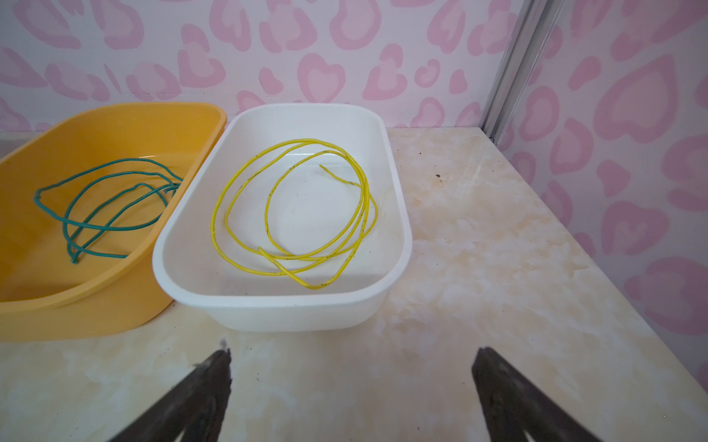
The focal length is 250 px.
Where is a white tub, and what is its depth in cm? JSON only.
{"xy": [254, 302], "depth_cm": 13.1}
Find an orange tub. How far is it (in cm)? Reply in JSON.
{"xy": [62, 300], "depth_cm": 12.8}
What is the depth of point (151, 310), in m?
0.18
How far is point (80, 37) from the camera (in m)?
0.33
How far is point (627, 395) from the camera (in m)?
0.17
